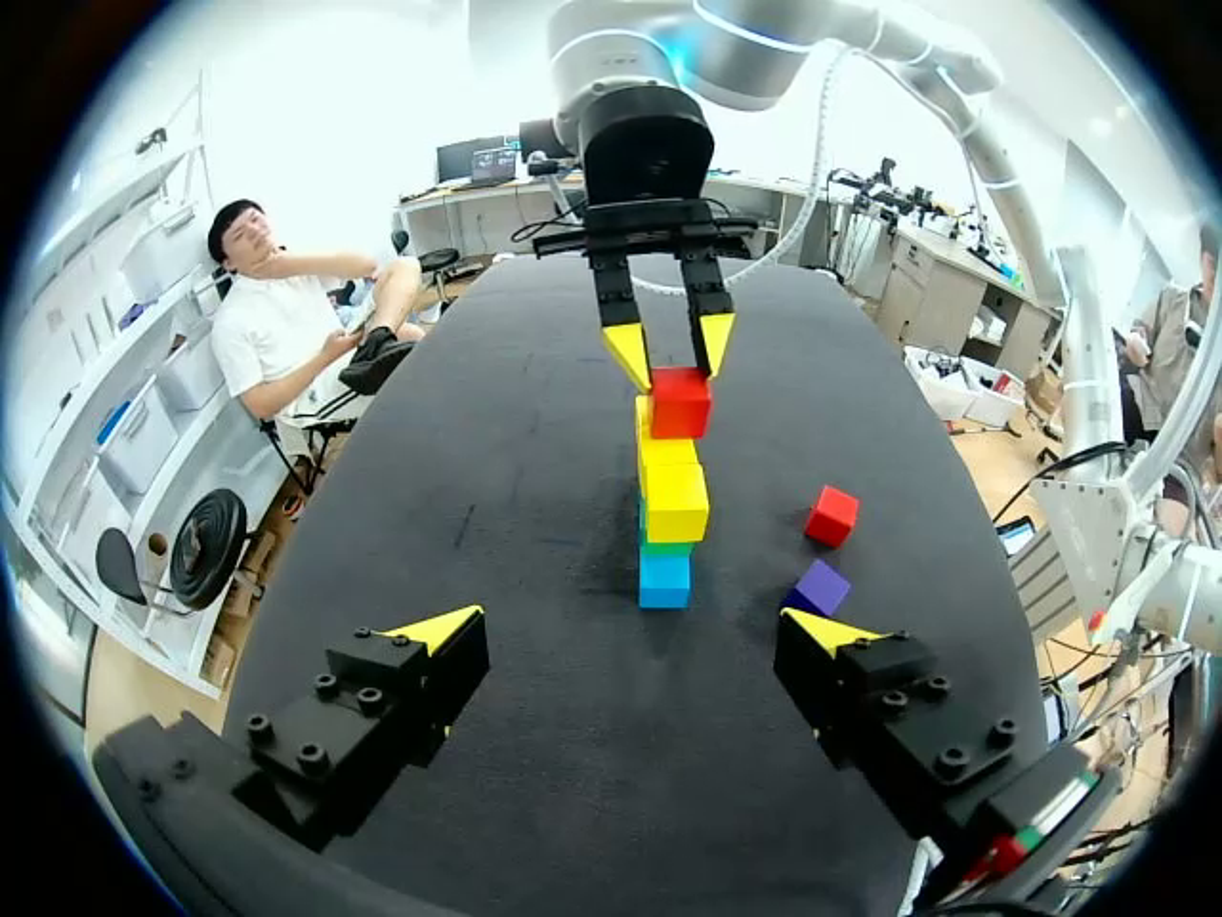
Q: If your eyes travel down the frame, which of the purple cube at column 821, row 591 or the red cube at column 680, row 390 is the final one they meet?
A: the purple cube
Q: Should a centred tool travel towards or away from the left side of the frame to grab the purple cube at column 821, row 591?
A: away from
